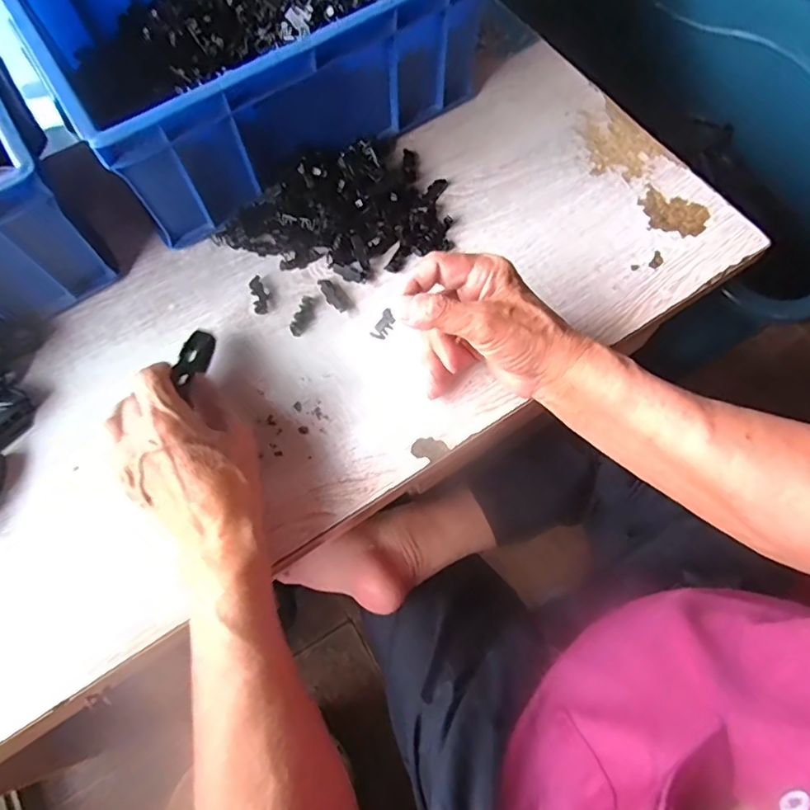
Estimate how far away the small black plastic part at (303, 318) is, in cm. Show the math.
Endpoints: (314, 297), (295, 336)
Physical span ≈ 3.6 cm
Span in the image = √((314 - 295)² + (336 - 297)²) = 43 px
Focal length ≈ 540 px
Distance = focal length × physical span / span in the image = 540 × 3.6 / 43 = 45.2 cm
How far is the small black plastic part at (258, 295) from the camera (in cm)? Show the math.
Endpoints: (256, 275), (265, 314)
Physical span ≈ 3.3 cm
Span in the image = √((265 - 256)² + (314 - 275)²) = 40 px
Distance = focal length × physical span / span in the image = 540 × 3.3 / 40 = 44.5 cm
